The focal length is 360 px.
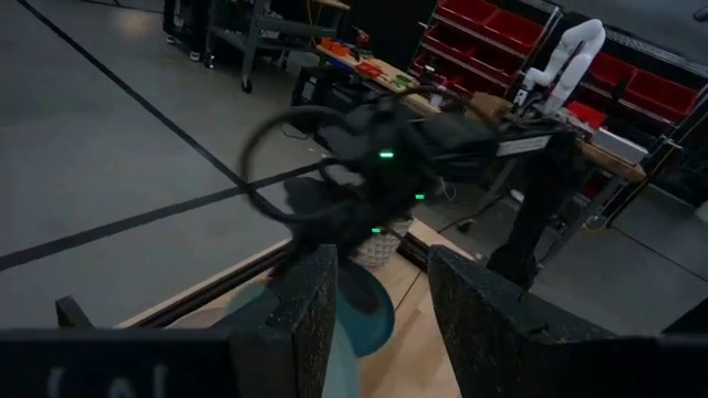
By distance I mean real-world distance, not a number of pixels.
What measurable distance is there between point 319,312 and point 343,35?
3.835 metres

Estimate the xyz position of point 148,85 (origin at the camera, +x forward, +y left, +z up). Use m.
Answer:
(3.100, 1.811, 1.020)

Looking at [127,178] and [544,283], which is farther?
[544,283]

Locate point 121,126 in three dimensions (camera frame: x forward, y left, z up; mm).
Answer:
(2462, 1631, 527)

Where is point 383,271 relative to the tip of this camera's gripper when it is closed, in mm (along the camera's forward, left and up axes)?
(682, -50, -133)

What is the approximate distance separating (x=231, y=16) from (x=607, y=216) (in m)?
4.731

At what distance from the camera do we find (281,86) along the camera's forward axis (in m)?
4.223

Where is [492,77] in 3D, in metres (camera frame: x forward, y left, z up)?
(4.091, -1.569, 1.430)

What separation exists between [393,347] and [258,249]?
4.825 ft

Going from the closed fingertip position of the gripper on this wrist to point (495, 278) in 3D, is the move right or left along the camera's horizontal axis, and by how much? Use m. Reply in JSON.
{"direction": "right", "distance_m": 0.021}

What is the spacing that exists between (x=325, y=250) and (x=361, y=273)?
275mm

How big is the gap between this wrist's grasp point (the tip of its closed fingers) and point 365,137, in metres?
0.239

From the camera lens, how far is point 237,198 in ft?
7.487

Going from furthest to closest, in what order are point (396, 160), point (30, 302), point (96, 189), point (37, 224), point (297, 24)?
point (297, 24), point (96, 189), point (37, 224), point (30, 302), point (396, 160)

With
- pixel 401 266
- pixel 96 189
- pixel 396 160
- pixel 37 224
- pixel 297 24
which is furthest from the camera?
pixel 297 24

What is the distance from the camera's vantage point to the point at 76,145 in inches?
84.04

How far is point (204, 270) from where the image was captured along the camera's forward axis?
1.720m

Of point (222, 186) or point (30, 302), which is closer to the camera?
point (30, 302)

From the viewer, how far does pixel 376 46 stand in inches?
175.82

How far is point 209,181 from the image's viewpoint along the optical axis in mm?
2321

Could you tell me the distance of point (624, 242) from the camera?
392.3 cm

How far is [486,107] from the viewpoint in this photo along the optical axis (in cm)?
257.5

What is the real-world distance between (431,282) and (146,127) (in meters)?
2.952

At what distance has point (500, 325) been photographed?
66 millimetres

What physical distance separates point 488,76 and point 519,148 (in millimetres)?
4144

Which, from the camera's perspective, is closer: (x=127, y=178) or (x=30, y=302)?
(x=30, y=302)

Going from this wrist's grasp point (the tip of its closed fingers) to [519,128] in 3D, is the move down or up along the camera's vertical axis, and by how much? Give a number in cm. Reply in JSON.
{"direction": "up", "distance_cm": 11.2}
